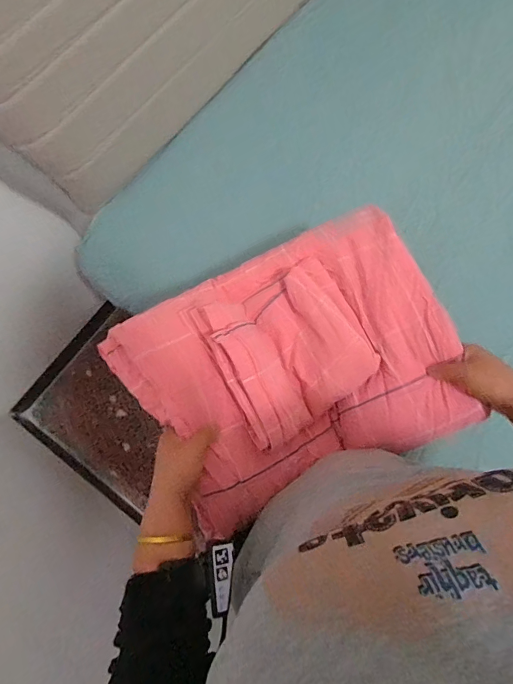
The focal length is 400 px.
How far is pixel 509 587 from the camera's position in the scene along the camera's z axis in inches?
8.17

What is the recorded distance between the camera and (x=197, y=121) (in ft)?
3.007

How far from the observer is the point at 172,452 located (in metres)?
0.471

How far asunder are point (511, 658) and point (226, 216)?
0.900 m

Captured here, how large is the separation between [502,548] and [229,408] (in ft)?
1.131

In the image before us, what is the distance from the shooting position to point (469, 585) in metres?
0.213

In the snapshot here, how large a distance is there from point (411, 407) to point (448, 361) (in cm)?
7.6

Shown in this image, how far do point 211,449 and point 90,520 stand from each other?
0.760 m

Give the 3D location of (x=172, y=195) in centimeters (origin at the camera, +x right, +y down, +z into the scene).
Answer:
(-19.4, -33.6, 91.6)

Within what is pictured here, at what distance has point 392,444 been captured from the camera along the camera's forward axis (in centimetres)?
52.8

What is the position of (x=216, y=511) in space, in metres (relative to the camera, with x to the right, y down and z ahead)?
(-0.051, 0.214, 0.503)

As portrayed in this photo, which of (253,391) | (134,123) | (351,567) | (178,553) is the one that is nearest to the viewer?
(351,567)

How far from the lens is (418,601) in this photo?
21.2 centimetres

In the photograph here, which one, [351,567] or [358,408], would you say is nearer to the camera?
[351,567]

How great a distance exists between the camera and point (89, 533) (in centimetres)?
101.3

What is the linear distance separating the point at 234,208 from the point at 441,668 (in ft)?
2.942

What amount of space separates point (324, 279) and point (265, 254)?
4.25 inches

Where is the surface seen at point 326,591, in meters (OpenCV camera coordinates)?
(0.040, 0.141, 0.226)

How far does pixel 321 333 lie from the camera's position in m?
0.551

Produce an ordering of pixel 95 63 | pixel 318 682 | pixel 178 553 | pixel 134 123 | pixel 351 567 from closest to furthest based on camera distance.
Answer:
pixel 318 682
pixel 351 567
pixel 178 553
pixel 95 63
pixel 134 123

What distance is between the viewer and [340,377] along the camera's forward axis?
1.808 ft

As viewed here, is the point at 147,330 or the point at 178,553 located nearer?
the point at 178,553

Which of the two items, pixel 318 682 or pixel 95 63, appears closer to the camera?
pixel 318 682
